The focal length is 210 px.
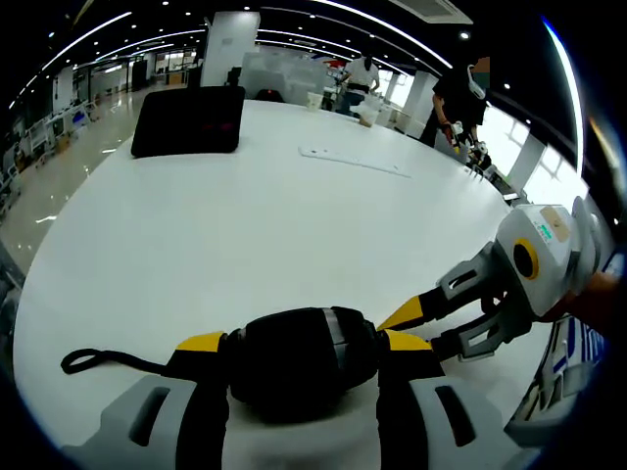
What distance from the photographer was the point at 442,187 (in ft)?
1.75

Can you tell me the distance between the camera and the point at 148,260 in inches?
6.63

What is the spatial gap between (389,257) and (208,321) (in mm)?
221

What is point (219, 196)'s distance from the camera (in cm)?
26.1

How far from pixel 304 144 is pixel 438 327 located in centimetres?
44.8

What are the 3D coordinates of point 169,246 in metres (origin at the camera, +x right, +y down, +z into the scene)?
(-0.150, 0.008, 0.188)

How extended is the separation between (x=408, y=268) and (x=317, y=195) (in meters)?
0.17

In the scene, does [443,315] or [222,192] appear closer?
[443,315]

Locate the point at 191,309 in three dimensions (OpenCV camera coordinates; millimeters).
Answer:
(-101, 61, 151)

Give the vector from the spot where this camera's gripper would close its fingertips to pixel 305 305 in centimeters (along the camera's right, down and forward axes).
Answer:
(-0.7, 0.3, 6.8)

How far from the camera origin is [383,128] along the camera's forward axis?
3.079 feet

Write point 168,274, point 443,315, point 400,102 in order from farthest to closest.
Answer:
point 400,102 > point 168,274 > point 443,315

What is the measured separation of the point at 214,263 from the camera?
190 mm

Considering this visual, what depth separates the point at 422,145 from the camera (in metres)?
0.99

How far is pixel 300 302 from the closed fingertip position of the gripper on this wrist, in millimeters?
71

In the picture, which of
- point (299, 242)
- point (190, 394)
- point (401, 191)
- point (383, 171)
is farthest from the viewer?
point (383, 171)

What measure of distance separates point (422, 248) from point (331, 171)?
217 millimetres

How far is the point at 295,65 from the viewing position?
2.535 feet

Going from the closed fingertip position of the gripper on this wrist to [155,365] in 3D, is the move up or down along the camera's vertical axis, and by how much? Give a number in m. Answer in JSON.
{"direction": "down", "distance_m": 0.040}

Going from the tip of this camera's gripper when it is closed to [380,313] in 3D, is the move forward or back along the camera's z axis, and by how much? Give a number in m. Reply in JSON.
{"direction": "forward", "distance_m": 0.077}

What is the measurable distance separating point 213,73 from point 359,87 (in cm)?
318.5

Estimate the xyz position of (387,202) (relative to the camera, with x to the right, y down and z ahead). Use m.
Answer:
(0.143, -0.067, 0.354)

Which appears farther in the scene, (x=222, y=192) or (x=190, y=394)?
(x=222, y=192)

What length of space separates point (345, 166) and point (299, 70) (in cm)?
81.0

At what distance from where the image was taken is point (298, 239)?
0.24m

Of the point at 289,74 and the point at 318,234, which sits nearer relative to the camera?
the point at 318,234

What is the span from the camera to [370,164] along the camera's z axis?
46.5 centimetres
